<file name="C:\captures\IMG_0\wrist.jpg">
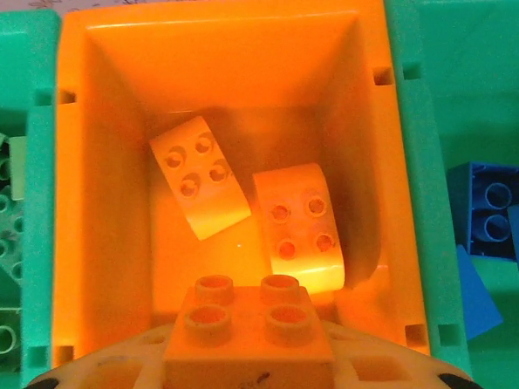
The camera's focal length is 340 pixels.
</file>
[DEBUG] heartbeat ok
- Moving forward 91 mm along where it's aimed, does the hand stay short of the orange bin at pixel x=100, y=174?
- No.
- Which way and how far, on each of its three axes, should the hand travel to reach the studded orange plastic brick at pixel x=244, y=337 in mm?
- Left: 1 mm / up: 19 mm / back: 18 mm.
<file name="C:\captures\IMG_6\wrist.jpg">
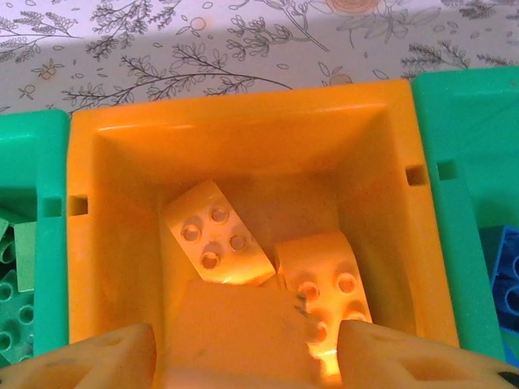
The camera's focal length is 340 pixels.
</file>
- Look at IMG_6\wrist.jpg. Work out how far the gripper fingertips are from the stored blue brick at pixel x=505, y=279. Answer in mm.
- 140 mm.
